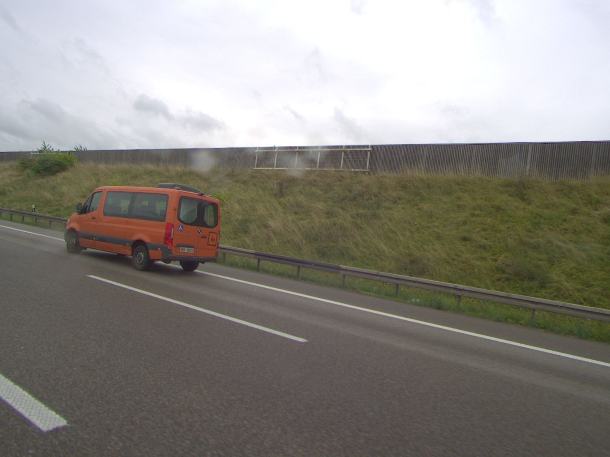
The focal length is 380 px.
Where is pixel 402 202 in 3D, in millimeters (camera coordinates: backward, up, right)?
(-21531, 1450, 5602)

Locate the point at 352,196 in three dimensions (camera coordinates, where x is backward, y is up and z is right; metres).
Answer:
(-23.06, 1.88, 2.93)

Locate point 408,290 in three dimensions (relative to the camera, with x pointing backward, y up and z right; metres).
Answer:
(-12.99, -2.09, 3.60)

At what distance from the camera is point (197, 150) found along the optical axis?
36.6 metres

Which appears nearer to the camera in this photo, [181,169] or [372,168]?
[372,168]

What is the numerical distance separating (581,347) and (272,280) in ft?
27.7

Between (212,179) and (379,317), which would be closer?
(379,317)

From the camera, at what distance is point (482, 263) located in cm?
1545

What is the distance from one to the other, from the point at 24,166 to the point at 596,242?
63.2 m

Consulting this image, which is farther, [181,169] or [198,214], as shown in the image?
[181,169]

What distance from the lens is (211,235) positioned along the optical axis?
10.1 m

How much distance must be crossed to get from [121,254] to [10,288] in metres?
4.83

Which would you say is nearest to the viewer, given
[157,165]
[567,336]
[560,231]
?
[567,336]

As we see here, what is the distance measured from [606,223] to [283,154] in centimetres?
2168

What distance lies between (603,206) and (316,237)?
1350 cm

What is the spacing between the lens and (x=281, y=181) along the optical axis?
27931 millimetres

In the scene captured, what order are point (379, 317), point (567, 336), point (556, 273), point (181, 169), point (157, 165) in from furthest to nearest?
1. point (157, 165)
2. point (181, 169)
3. point (556, 273)
4. point (567, 336)
5. point (379, 317)

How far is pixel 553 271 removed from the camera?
13.9 m

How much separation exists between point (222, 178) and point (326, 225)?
13.8m

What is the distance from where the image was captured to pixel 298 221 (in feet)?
71.8

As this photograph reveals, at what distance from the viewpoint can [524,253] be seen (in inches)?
607

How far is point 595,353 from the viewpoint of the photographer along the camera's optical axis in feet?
24.7

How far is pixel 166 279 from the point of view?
984cm
